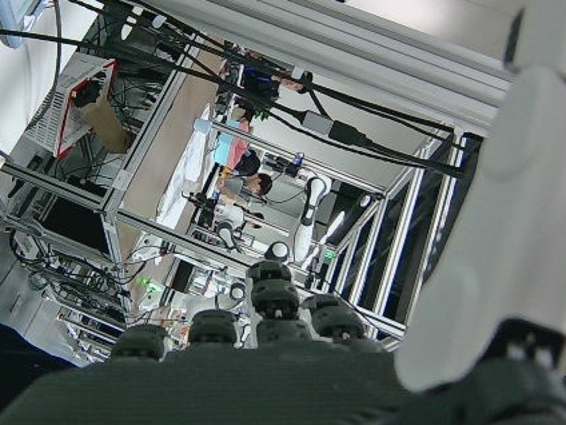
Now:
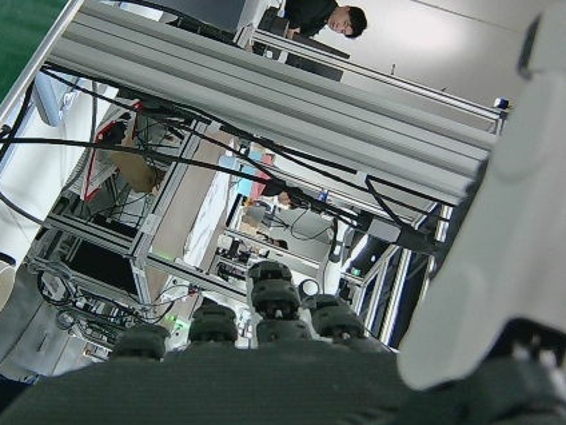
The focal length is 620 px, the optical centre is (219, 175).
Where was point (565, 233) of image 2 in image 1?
moved
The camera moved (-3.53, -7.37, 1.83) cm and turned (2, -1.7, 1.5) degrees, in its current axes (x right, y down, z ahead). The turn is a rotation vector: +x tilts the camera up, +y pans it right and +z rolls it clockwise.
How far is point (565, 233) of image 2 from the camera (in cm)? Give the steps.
Match in image 1: it moved, so can't triangulate
Estimated depth ~ 8.0 cm
